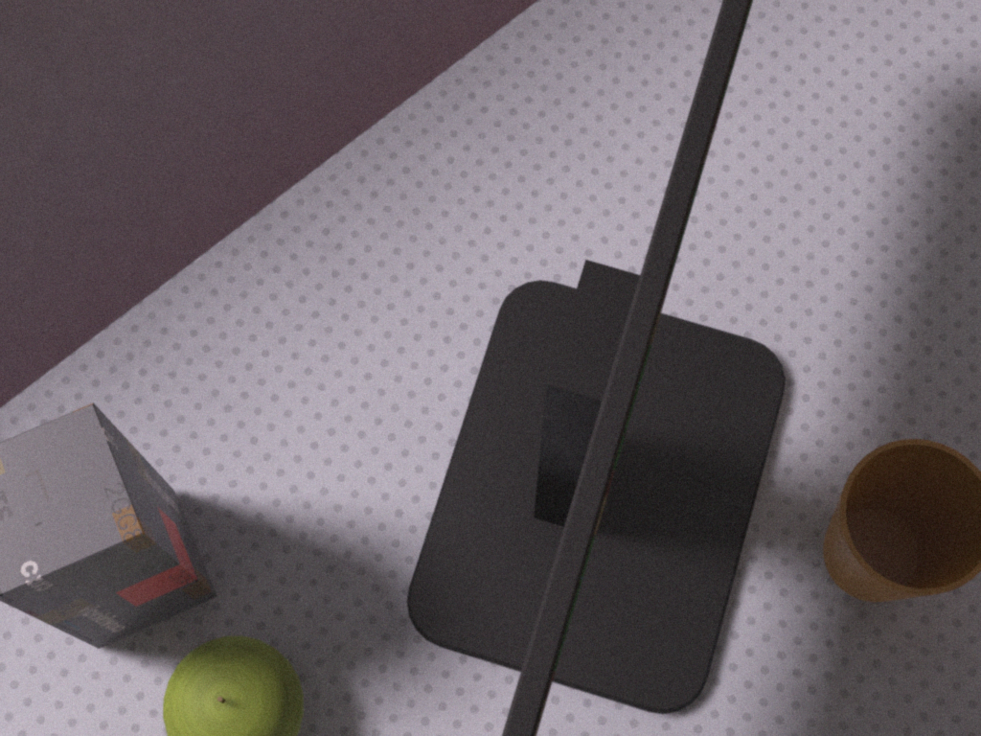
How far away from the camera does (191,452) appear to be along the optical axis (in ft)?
3.00

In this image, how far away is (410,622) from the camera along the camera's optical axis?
886mm

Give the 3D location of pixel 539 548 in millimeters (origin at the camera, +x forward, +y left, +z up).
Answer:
(887, -27, -100)

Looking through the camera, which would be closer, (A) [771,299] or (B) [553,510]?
(B) [553,510]

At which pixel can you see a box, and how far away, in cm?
[93,532], 70.9 cm

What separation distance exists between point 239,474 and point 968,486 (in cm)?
39.7

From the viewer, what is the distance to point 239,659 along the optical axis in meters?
0.82

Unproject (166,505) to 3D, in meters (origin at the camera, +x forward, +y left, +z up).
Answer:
(0.835, 0.169, -0.072)

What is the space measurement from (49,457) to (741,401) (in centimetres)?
39.1

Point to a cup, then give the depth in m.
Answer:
[906, 523], 0.895 m

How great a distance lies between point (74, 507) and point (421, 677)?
0.25 meters

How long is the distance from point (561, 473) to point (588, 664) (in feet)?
0.49

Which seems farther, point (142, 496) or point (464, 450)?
point (464, 450)

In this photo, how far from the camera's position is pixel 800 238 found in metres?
0.95

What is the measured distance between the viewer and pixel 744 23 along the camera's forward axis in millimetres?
471

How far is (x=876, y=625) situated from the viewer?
2.901 ft

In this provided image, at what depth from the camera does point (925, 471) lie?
2.733 ft

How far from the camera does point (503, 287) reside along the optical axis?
37.08 inches

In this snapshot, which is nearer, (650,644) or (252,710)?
(252,710)
